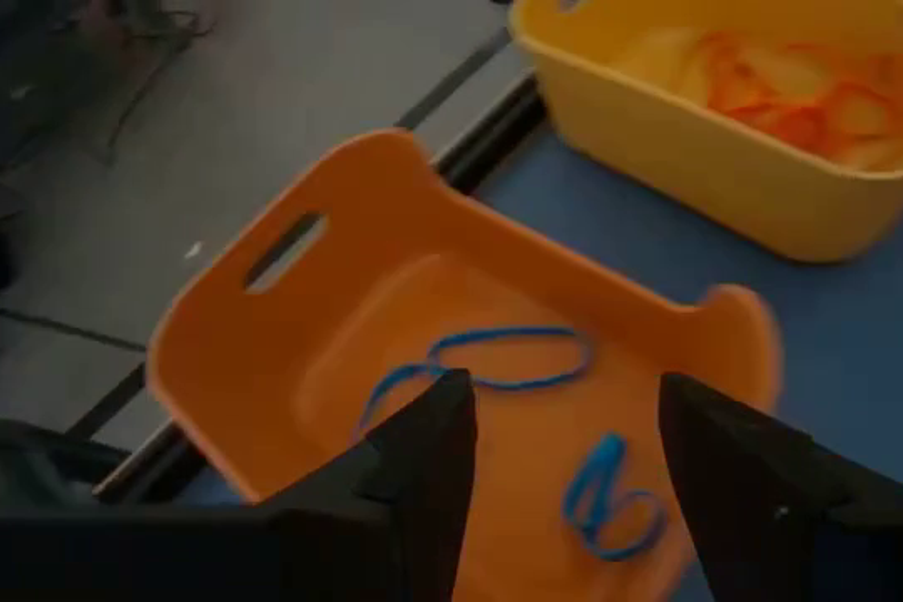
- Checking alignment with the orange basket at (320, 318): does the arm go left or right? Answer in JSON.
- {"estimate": "left"}
